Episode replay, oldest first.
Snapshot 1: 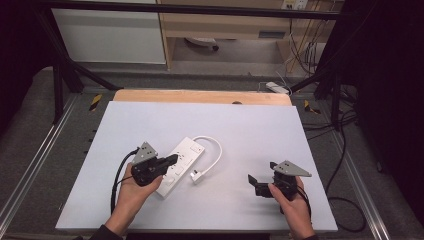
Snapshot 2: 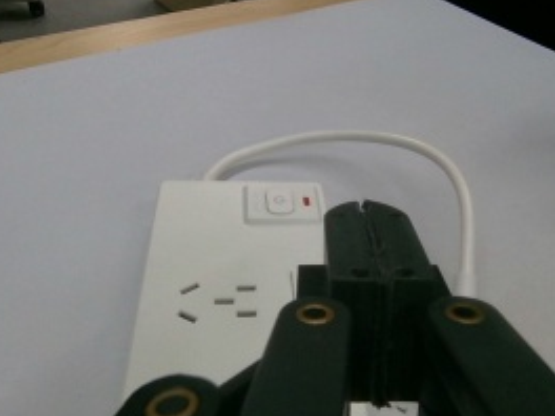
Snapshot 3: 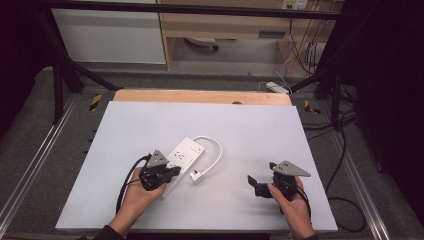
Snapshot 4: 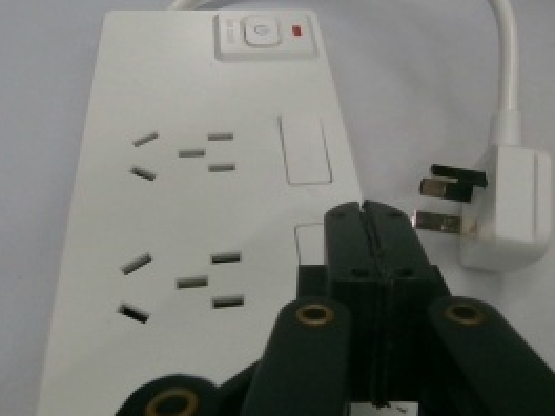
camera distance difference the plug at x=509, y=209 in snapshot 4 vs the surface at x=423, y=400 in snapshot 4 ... 5.0 centimetres
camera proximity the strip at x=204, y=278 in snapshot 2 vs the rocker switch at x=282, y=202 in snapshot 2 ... the strip
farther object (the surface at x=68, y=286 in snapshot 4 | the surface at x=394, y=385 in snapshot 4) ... the surface at x=68, y=286 in snapshot 4
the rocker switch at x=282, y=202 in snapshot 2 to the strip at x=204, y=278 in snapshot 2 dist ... 5.8 centimetres
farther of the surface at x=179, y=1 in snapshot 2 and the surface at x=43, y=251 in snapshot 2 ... the surface at x=179, y=1 in snapshot 2
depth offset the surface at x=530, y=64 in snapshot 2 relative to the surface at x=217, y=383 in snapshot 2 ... 27.4 centimetres
